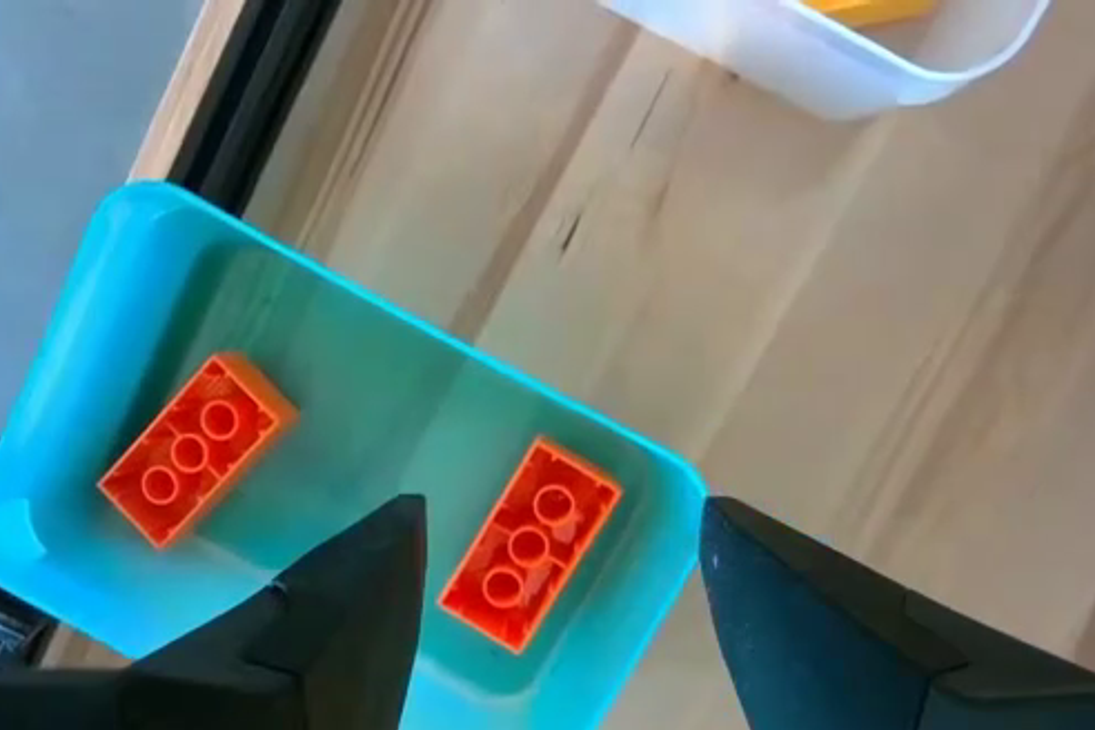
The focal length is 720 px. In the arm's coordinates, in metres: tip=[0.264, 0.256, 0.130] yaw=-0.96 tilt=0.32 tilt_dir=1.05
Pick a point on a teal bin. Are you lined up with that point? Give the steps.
Teal bin: pixel (105, 446)
Spot straight below the gripper: (598, 438)
Offset right in the image ≈ -0.170 m
Offset up in the image ≈ -0.002 m
Image right, in the arm's axes = (cos(yaw), sin(yaw)) = (cos(-0.96), sin(-0.96)) = (0.574, -0.819)
Image up, in the arm's axes = (-sin(yaw), cos(yaw)) = (0.819, 0.574)
Move = offset right × image right + offset up × image up = -0.170 × (0.574, -0.819) + (-0.002) × (0.819, 0.574) = (-0.099, 0.138) m
Target = tip + move = (0.264, 0.256) + (-0.099, 0.138) = (0.165, 0.394) m
Distance to move = √((-0.099)² + 0.138²) = 0.170 m
Lined up (within 0.02 m)? 0.170 ≥ 0.02, so no
